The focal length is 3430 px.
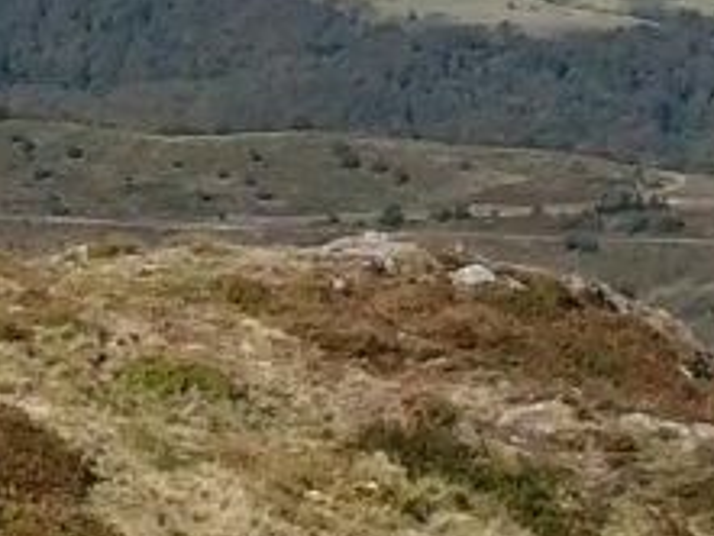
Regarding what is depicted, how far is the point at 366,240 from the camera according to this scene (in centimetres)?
5944

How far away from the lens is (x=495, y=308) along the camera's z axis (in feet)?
179

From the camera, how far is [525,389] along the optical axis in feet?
165

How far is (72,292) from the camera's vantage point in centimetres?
5409

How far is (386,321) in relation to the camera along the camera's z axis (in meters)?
53.3

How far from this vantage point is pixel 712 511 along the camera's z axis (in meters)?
45.3

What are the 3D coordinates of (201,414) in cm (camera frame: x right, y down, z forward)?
(-208, 194, 4520)

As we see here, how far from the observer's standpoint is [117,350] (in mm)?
47735

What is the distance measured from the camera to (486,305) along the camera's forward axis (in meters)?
54.8

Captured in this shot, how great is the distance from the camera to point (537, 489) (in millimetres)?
44279
